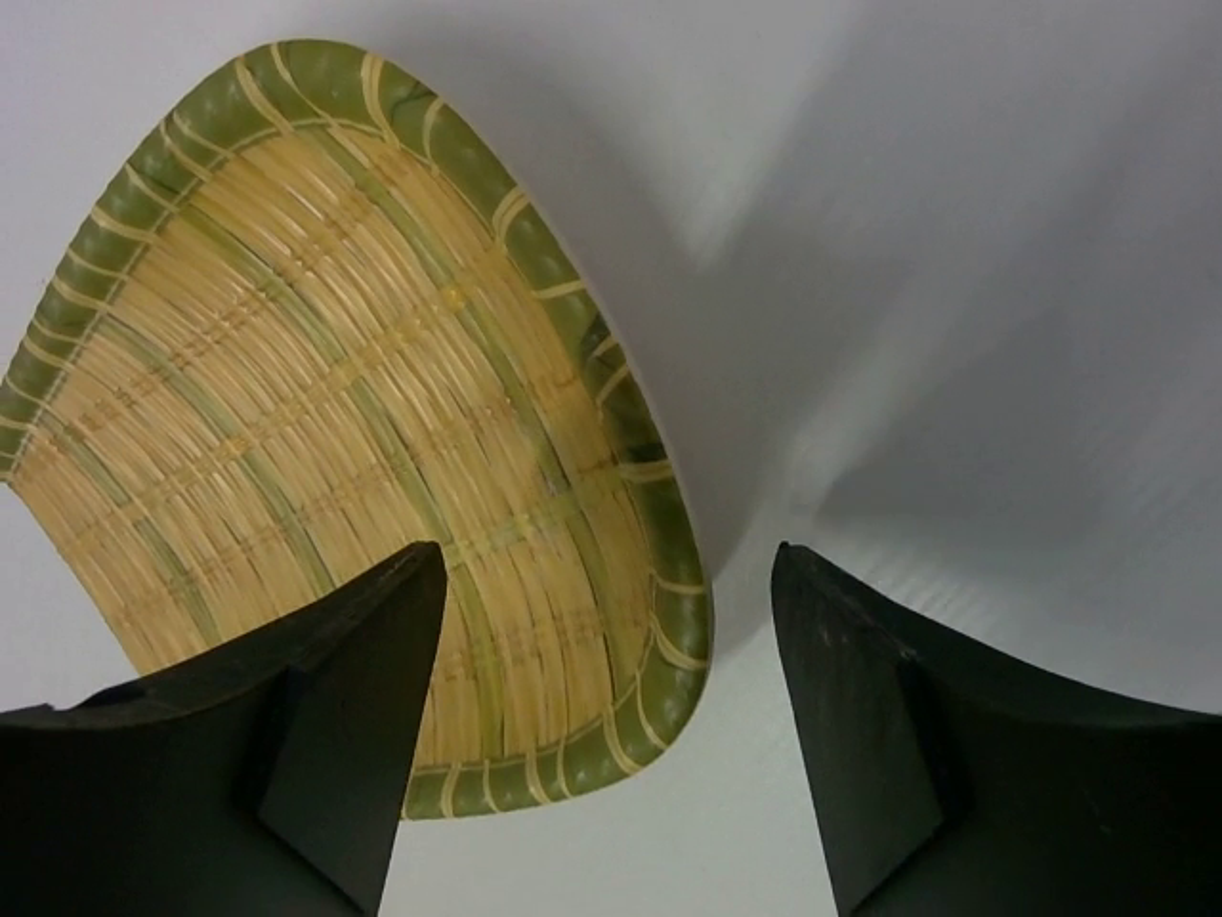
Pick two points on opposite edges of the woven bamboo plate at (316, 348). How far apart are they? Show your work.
True span ≈ 16.3 cm
Opposite edges: (134, 153), (586, 792)
Span in the image = √((586 - 134)² + (792 - 153)²) = 783 px
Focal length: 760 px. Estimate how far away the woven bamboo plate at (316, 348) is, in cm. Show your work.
Distance from the camera = focal length × true span / span in the image = 760 × 16.3 / 783 = 15.8 cm
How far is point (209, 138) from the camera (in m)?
0.145
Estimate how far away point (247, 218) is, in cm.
15.7
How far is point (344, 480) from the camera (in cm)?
17.1
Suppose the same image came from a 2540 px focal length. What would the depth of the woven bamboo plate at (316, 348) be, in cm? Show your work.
Distance from the camera = focal length × true span / span in the image = 2540 × 16.3 / 783 = 52.9 cm
